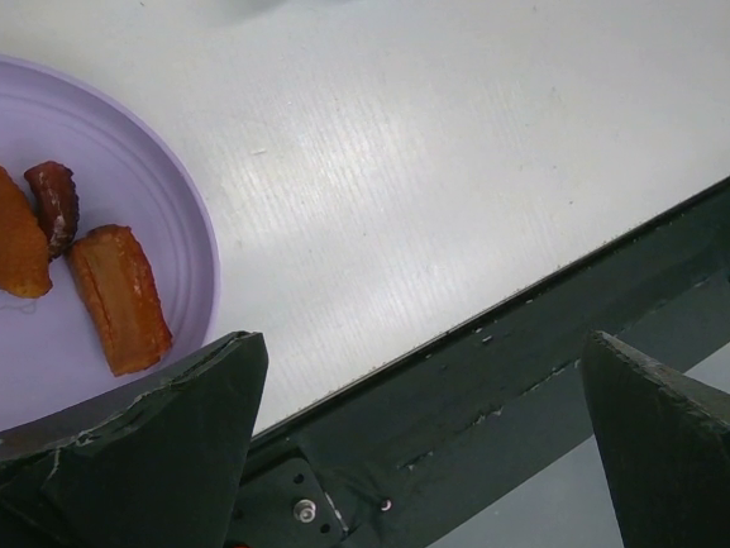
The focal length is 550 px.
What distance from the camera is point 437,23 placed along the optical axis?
0.33 m

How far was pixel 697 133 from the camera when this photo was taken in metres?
0.41

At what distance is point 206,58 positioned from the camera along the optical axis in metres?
0.30

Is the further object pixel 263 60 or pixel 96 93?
pixel 263 60

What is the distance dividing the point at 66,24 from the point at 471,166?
23.0cm

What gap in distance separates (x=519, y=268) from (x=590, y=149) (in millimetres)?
102

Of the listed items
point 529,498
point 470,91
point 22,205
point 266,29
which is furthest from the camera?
point 529,498

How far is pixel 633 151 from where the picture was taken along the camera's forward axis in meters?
0.39

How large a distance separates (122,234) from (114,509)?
0.22 m

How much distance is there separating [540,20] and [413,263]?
18.4 centimetres

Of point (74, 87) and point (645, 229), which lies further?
point (645, 229)

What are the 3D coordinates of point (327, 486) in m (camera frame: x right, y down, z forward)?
(-0.023, 0.135, 0.352)

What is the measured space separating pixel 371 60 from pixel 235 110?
0.277 ft

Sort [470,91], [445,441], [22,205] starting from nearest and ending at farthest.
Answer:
[22,205], [470,91], [445,441]

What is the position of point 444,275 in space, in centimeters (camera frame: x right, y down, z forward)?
(5.3, 0.1, 35.7)

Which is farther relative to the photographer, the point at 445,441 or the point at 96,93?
the point at 445,441

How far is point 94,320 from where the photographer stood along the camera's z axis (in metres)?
0.29

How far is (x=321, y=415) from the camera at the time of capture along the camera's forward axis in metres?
0.35

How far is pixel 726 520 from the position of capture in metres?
0.07

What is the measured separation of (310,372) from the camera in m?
0.34

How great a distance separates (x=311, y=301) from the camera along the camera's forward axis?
1.094 ft

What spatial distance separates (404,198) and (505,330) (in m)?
0.12

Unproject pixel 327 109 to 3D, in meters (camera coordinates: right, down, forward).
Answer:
(-0.021, -0.095, 0.322)
